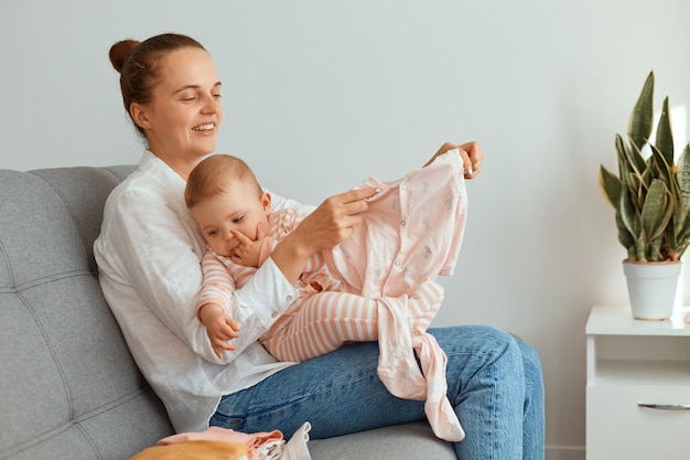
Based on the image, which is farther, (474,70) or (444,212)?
(474,70)

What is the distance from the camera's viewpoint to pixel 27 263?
1.72 m

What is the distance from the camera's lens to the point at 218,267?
1.83 metres

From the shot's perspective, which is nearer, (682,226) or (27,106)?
(682,226)

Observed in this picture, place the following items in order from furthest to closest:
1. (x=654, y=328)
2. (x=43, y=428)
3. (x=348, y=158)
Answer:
(x=348, y=158) → (x=654, y=328) → (x=43, y=428)

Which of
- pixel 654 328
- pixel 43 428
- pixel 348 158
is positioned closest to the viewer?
pixel 43 428

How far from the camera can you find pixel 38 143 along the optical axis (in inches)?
125

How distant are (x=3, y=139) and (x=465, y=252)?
5.63 feet

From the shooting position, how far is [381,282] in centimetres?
185

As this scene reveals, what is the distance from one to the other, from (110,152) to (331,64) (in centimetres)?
87

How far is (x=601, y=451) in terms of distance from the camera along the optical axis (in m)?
2.53

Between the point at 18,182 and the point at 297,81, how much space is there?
52.6 inches

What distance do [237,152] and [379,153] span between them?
0.51 metres

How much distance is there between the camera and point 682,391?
96.3 inches

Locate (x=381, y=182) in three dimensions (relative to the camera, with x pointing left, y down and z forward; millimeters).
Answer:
(-80, -102, 1889)

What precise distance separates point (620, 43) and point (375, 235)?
1.34 meters

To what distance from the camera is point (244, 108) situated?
3.04 metres

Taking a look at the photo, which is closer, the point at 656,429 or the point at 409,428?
the point at 409,428

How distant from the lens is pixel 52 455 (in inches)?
60.8

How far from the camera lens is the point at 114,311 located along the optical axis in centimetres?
186

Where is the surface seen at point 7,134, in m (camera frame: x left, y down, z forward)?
(1.23, -0.35, 3.19)

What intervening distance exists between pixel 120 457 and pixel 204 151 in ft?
2.35

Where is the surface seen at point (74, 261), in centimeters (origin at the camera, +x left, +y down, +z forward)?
(57, 7, 185)
